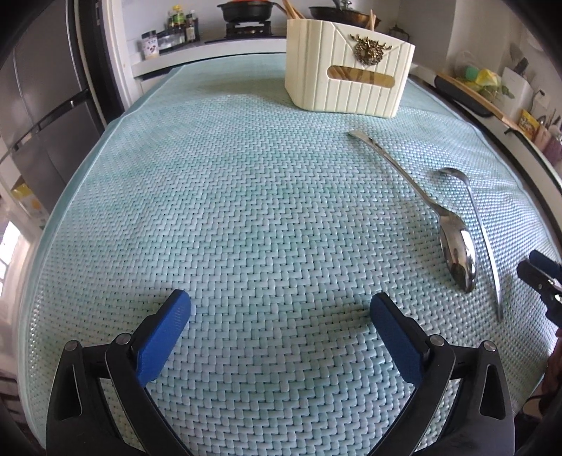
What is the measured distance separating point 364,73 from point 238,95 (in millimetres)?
184

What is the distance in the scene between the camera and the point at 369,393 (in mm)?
80

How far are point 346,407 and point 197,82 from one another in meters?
0.515

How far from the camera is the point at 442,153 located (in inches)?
8.35

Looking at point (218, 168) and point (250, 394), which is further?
point (218, 168)

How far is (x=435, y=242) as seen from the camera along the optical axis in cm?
13.5

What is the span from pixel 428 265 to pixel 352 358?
0.085m

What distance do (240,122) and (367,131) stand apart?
0.148 metres

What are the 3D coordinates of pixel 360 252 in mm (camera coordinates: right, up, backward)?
(51, -13, -130)

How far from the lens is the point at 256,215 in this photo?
14.7 cm

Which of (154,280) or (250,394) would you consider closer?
(250,394)

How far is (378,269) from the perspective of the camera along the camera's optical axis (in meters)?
0.123

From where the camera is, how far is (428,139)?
229 mm

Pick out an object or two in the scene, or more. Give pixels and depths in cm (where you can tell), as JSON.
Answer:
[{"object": "large spoon", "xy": [453, 242], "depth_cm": 12.0}, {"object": "teal woven mat", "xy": [246, 216], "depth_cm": 14.6}, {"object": "fridge", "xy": [38, 105]}, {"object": "slim ladle-like spoon", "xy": [481, 225]}, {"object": "cream ribbed utensil holder", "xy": [346, 66], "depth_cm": 19.1}]

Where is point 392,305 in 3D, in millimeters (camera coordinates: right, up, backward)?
(53, -35, -88)

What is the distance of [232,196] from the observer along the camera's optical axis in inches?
6.16

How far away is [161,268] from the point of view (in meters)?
0.121

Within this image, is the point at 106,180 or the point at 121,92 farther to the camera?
the point at 121,92
